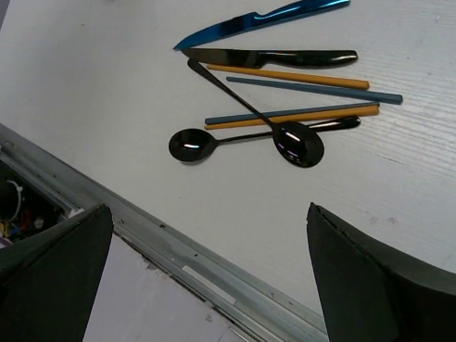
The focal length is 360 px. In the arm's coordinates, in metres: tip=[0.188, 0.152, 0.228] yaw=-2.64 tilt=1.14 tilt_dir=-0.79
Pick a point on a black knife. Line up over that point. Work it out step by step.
Black knife: pixel (229, 57)
Going straight down, the gripper lands at: (338, 224)
Offset right in the image ≈ -0.114 m
Offset up in the image ≈ 0.189 m
Image right, in the arm's axes = (cos(yaw), sin(yaw)) = (cos(-2.64), sin(-2.64)) = (-0.877, -0.481)
Image up, in the arm's axes = (-sin(yaw), cos(yaw)) = (0.481, -0.877)
Move = offset right × image right + offset up × image up = -0.114 × (-0.877, -0.481) + 0.189 × (0.481, -0.877) = (0.191, -0.111) m
Target = tip + move = (0.188, 0.152) + (0.191, -0.111) = (0.379, 0.041) m
Length of the move = √(0.191² + (-0.111)²) = 0.221 m
Lined up before the move (within 0.02 m)? 0.221 ≥ 0.02, so no
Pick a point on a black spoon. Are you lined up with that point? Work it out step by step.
Black spoon: pixel (299, 144)
Going straight down, the gripper lands at: (338, 224)
Offset right in the image ≈ -0.032 m
Offset up in the image ≈ 0.078 m
Image right, in the arm's axes = (cos(yaw), sin(yaw)) = (cos(-2.64), sin(-2.64)) = (-0.877, -0.481)
Image up, in the arm's axes = (-sin(yaw), cos(yaw)) = (0.481, -0.877)
Move = offset right × image right + offset up × image up = -0.032 × (-0.877, -0.481) + 0.078 × (0.481, -0.877) = (0.066, -0.053) m
Target = tip + move = (0.188, 0.152) + (0.066, -0.053) = (0.254, 0.099) m
Length of the move = √(0.066² + (-0.053)²) = 0.085 m
Lined up (within 0.02 m)? 0.085 ≥ 0.02, so no
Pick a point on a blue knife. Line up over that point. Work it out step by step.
Blue knife: pixel (249, 21)
Going straight down, the gripper lands at: (338, 224)
Offset right in the image ≈ -0.086 m
Offset up in the image ≈ 0.225 m
Image right, in the arm's axes = (cos(yaw), sin(yaw)) = (cos(-2.64), sin(-2.64)) = (-0.877, -0.481)
Image up, in the arm's axes = (-sin(yaw), cos(yaw)) = (0.481, -0.877)
Move = offset right × image right + offset up × image up = -0.086 × (-0.877, -0.481) + 0.225 × (0.481, -0.877) = (0.184, -0.156) m
Target = tip + move = (0.188, 0.152) + (0.184, -0.156) = (0.372, -0.004) m
Length of the move = √(0.184² + (-0.156)²) = 0.241 m
Lined up before the move (within 0.02 m)? 0.241 ≥ 0.02, so no
